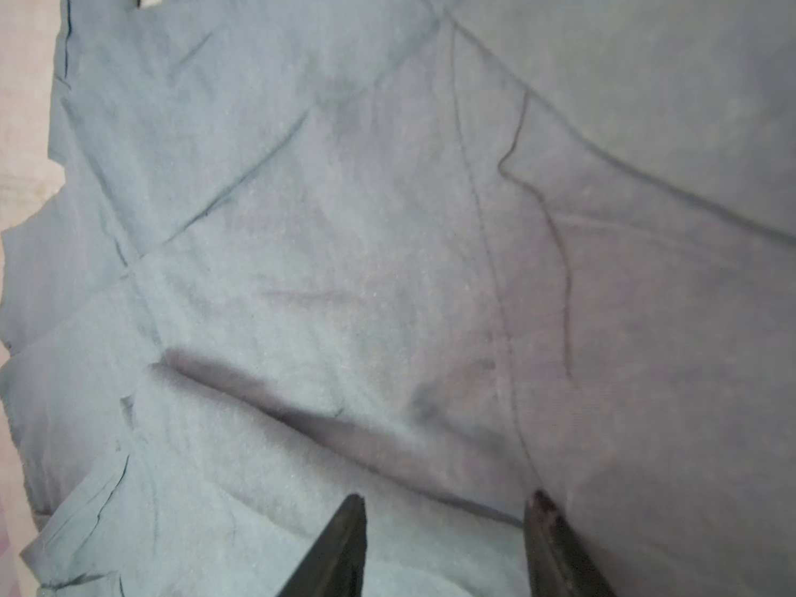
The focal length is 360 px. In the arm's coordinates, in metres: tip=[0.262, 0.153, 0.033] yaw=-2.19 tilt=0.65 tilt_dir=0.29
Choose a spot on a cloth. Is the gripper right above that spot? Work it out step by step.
Cloth: at (575, 258)
Going straight down, the gripper lands at: (472, 478)
Offset right in the image: about 0.029 m
Offset up in the image: about 0.063 m
Image right, in the arm's axes = (cos(yaw), sin(yaw)) = (cos(-2.19), sin(-2.19)) = (-0.580, -0.814)
Image up, in the arm's axes = (-sin(yaw), cos(yaw)) = (0.814, -0.580)
Move = offset right * image right + offset up * image up = 0.029 * (-0.580, -0.814) + 0.063 * (0.814, -0.580) = (0.034, -0.060) m
New position = tip + move = (0.262, 0.153) + (0.034, -0.060) = (0.296, 0.093) m
Distance to move = sqrt(0.034^2 + (-0.060)^2) = 0.069 m
Lined up (within 0.02 m)? 0.069 >= 0.02, so no
